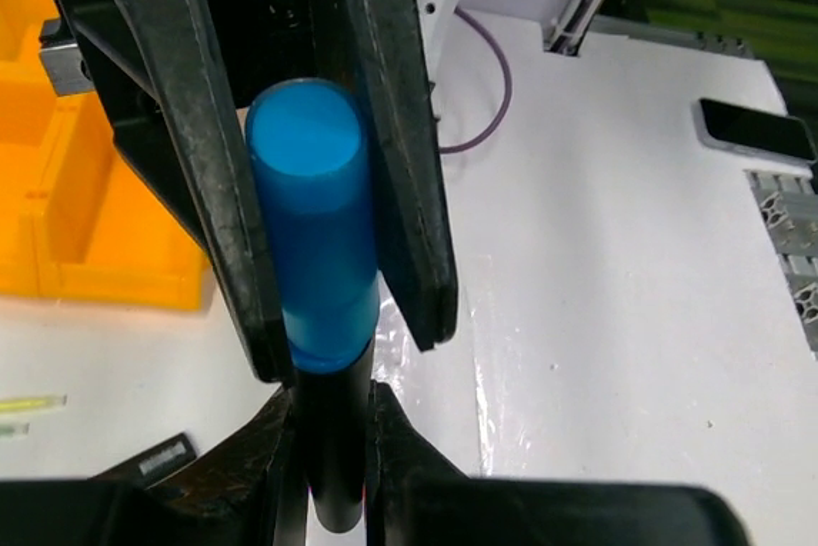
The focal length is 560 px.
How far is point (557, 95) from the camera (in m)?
0.66
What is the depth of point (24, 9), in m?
0.57
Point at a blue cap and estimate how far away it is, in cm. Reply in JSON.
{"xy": [306, 130], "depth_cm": 6.8}
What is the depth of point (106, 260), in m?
0.47
